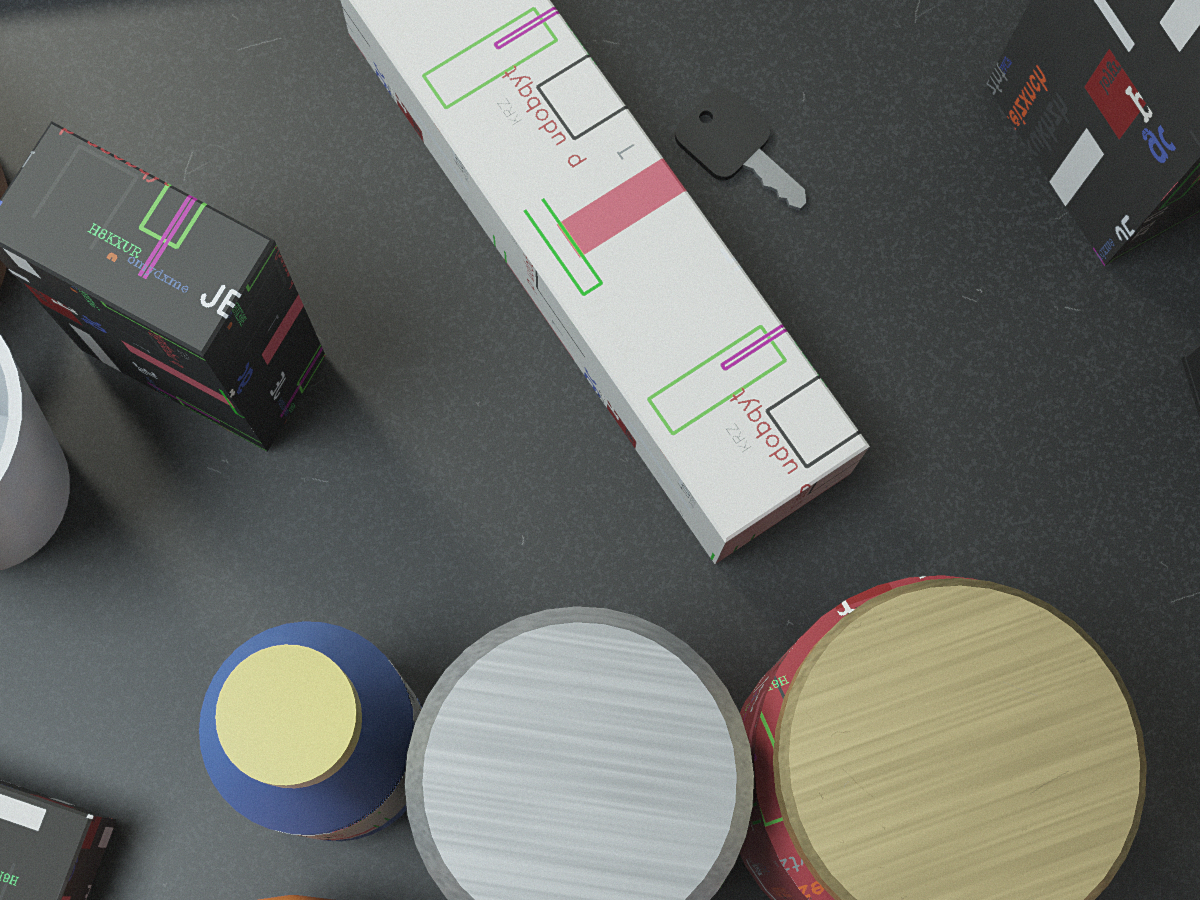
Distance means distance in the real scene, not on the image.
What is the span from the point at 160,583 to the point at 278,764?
12.7cm

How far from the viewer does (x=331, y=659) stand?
0.430 meters

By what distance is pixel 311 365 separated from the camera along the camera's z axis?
527mm

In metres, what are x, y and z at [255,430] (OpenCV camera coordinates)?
(-0.091, -0.005, 0.507)

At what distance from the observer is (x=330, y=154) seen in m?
0.550

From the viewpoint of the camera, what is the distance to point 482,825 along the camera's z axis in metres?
0.401

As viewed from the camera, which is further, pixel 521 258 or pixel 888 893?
pixel 521 258

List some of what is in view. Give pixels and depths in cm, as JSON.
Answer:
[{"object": "key", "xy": [734, 144], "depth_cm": 54.9}, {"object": "box", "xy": [159, 285], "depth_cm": 43.7}]

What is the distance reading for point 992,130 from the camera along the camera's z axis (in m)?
0.555

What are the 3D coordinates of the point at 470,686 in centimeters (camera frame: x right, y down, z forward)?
(-2.7, 5.0, 40.7)

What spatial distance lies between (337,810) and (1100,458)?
0.236m

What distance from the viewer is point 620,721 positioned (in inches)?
15.99

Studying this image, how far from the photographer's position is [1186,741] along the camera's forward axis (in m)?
0.517

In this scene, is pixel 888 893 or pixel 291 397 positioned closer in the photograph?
pixel 888 893

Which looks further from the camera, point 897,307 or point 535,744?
point 897,307

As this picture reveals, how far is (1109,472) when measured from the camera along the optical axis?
21.00 inches

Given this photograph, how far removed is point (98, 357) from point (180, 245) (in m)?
0.102
